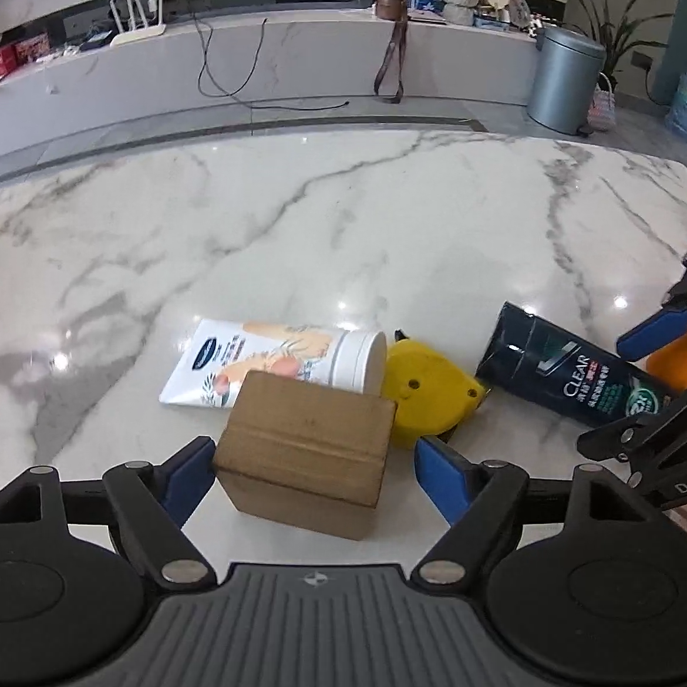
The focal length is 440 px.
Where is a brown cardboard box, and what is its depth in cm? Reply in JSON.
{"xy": [301, 452], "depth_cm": 14.6}
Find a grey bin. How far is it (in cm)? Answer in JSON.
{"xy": [572, 60], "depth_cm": 113.1}
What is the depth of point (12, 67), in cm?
119.6
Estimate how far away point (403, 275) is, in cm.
28.1
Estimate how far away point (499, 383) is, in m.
0.217
